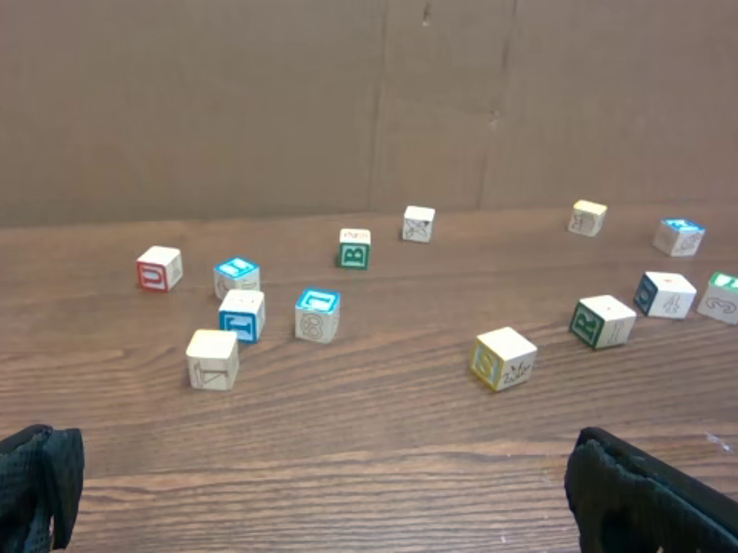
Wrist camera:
What gripper opening do I need for the whitish printed cube at x=503, y=358 in millimeters? Digits only. Answer: 45
Where along the depth axis is the tree-printed cube at x=601, y=323, counting from the camera in millimeters? Digits only. Answer: 385
How much distance lies between the tree-printed cube at x=601, y=323 and the whitish printed cube at x=503, y=358, point to point in millimeters? Digits only. Answer: 108
Tell me how far into the scene the whitish printed cube at x=503, y=358 sits, measured from the camera. In millimeters, please. Digits only. Answer: 339
